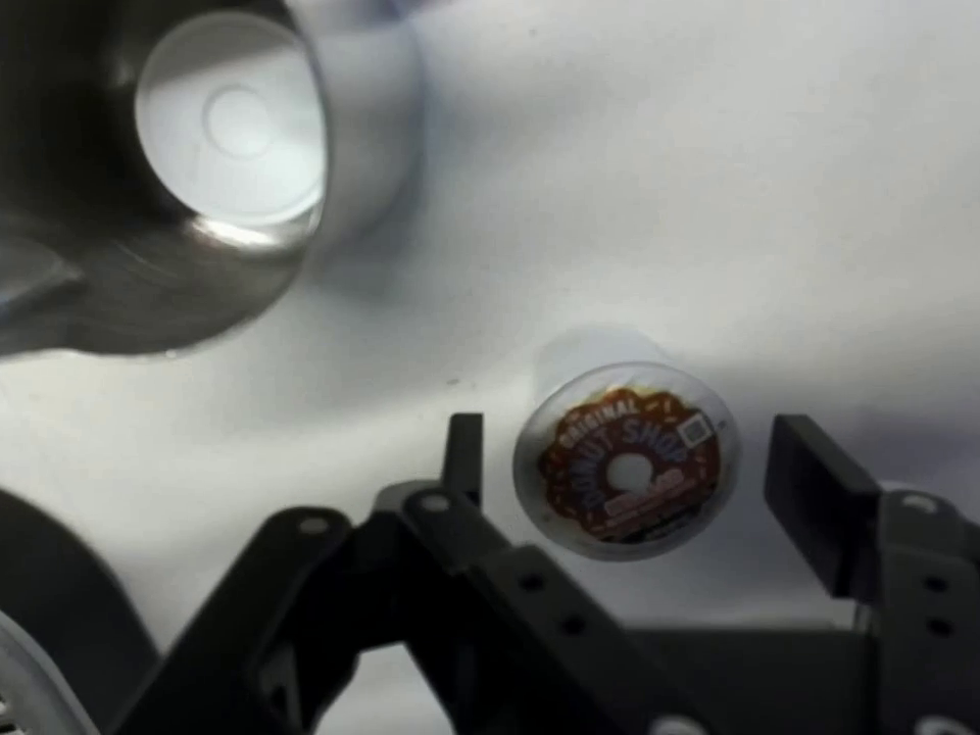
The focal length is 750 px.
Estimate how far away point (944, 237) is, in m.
0.188
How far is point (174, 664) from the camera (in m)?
0.087
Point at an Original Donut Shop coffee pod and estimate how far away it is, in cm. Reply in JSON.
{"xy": [629, 440], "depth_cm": 15.5}
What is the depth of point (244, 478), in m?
0.213
